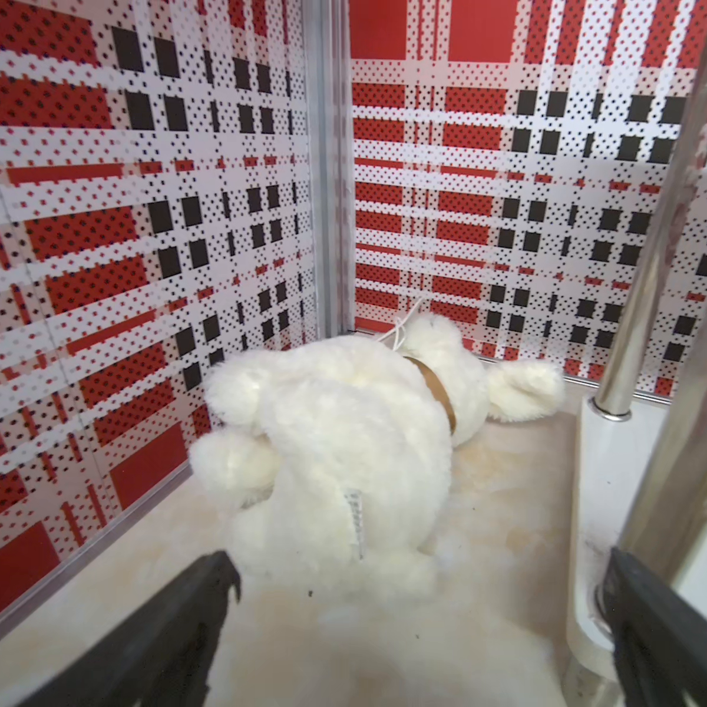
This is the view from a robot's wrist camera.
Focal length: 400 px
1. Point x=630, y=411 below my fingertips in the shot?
no
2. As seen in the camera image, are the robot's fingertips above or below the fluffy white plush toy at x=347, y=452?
below
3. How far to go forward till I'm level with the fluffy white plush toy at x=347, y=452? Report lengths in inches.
3.5 inches
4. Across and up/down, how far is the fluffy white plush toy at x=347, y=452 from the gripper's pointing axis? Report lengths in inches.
1.2 inches left, then 1.6 inches down
